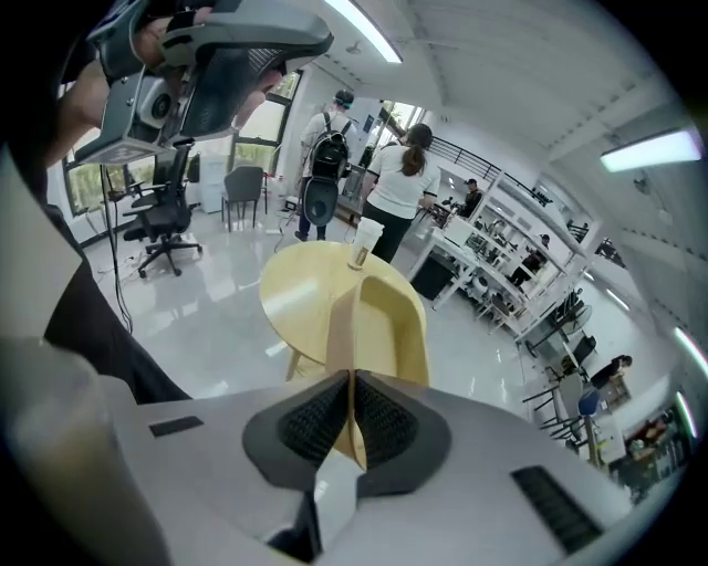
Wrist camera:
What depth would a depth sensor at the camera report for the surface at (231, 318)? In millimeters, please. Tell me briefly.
Around 1068 millimeters.
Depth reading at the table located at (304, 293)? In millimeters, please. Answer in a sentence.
That's 489 millimeters.
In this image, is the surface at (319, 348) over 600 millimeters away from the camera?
no
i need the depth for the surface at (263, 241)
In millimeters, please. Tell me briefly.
Depth: 1856 millimeters.
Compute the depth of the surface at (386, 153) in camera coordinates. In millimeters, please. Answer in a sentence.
Its depth is about 994 millimeters.
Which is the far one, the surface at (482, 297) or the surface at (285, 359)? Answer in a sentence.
The farther one is the surface at (482, 297).
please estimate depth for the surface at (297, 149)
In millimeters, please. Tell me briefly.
About 2483 millimeters from the camera.
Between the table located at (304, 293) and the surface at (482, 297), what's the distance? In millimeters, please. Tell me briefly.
About 2972 millimeters.
